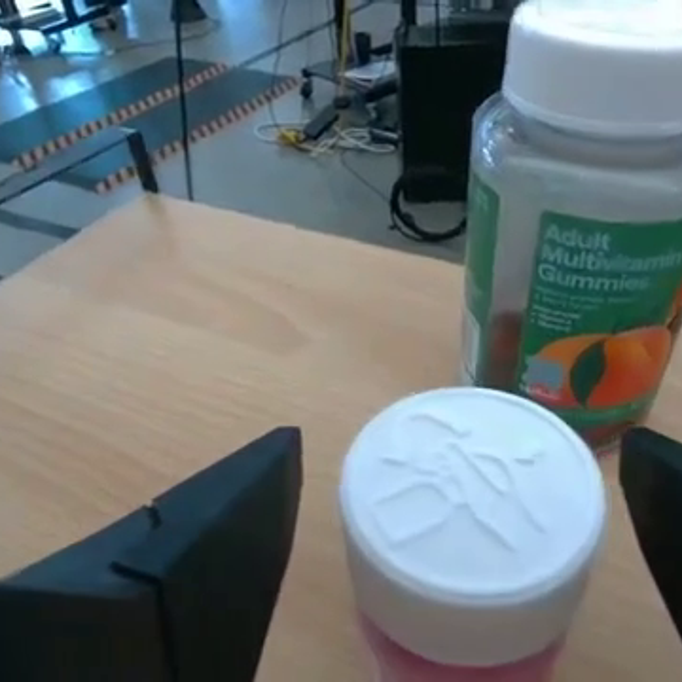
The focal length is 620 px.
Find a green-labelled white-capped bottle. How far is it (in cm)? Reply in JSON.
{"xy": [614, 226], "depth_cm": 13.2}
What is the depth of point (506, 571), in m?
0.08
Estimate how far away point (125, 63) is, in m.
3.53
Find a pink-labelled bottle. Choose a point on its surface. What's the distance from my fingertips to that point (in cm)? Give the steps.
Where the fingertips would meet: pixel (469, 449), depth ~ 10.9 cm
Pink-labelled bottle: pixel (470, 510), depth ~ 8.6 cm
Forward = object depth - fingertip depth = 8.6 - 10.9 = -2.3 cm
Right of the fingertips ~ -0.2 cm
Down from the fingertips ~ 0.5 cm
Distance = sqrt(forward**2 + right**2 + down**2) = sqrt((-2.3)**2 + (-0.2)**2 + 0.5**2) = 2.4 cm
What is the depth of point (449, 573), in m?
0.08
